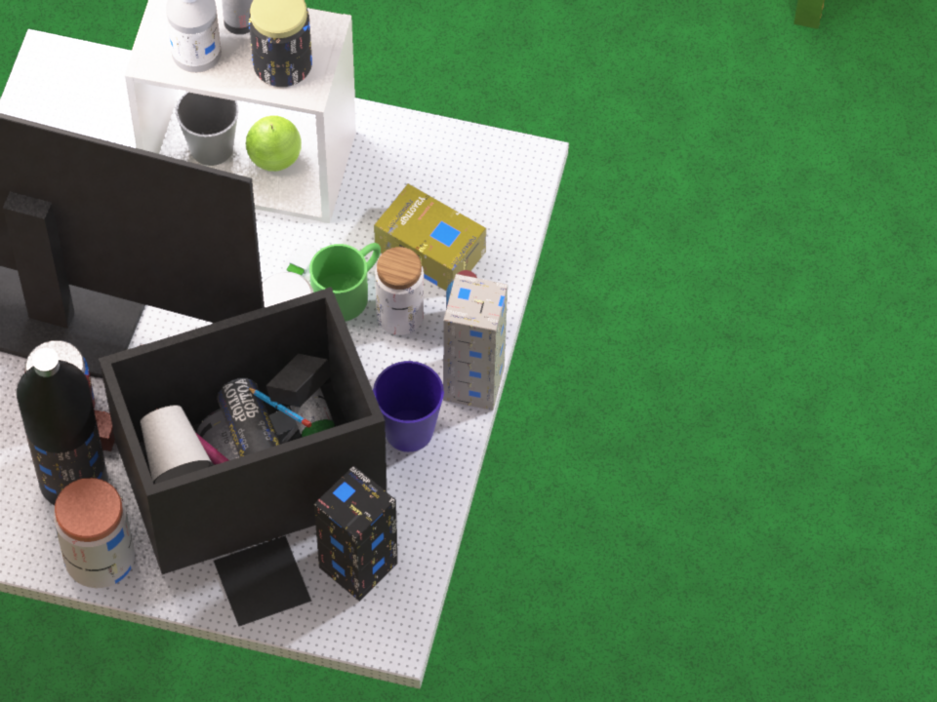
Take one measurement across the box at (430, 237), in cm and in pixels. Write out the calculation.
Actual span ≈ 13.8 cm
Endpoints: (385, 211), (475, 264)
Span in the image = √((475 - 385)² + (264 - 211)²) = 104 px
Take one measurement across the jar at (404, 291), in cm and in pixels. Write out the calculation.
Actual span ≈ 6.0 cm
Endpoints: (376, 291), (423, 291)
Span in the image = 423 - 376 = 47 px
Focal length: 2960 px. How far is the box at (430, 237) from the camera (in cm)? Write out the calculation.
Depth = focal length · actual span / span in the image = 2960 · 13.8 / 104 = 392.8 cm
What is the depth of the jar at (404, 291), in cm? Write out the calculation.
Depth = focal length · actual span / span in the image = 2960 · 6.0 / 47 = 377.9 cm
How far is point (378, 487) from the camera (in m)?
3.58
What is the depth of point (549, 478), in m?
4.76
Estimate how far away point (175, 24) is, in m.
3.69
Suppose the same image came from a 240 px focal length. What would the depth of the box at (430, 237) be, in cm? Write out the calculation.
Depth = focal length · actual span / span in the image = 240 · 13.8 / 104 = 31.8 cm
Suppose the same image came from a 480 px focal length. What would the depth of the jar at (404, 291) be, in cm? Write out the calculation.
Depth = focal length · actual span / span in the image = 480 · 6.0 / 47 = 61.3 cm
